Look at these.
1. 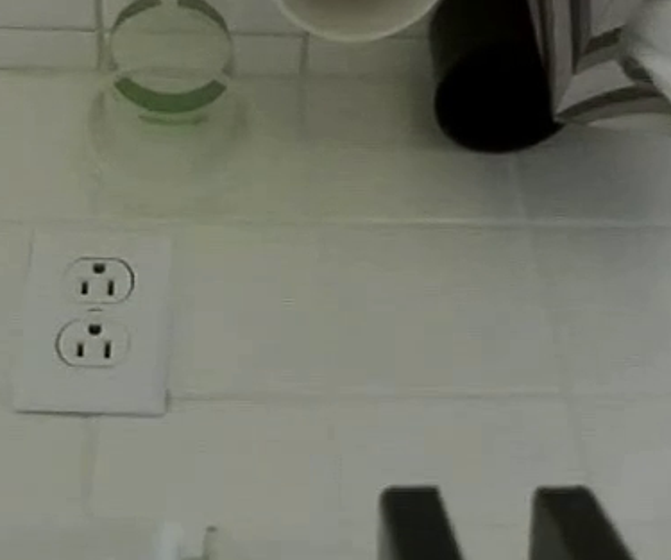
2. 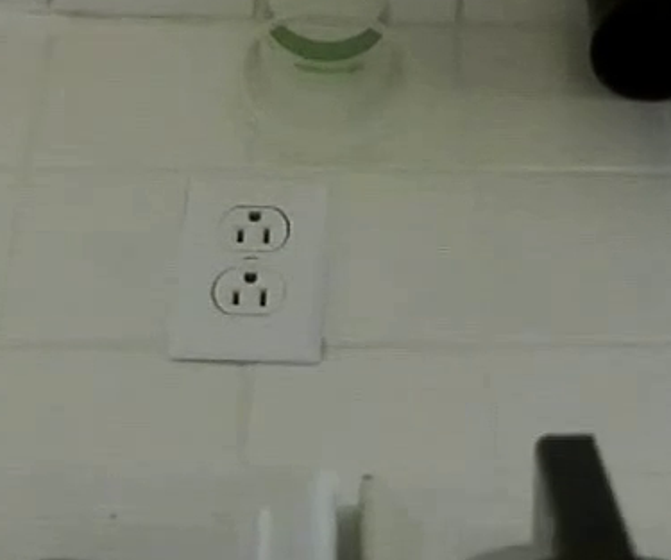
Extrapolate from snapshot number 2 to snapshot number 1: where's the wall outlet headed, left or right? left
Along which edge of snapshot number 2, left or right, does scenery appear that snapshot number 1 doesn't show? left
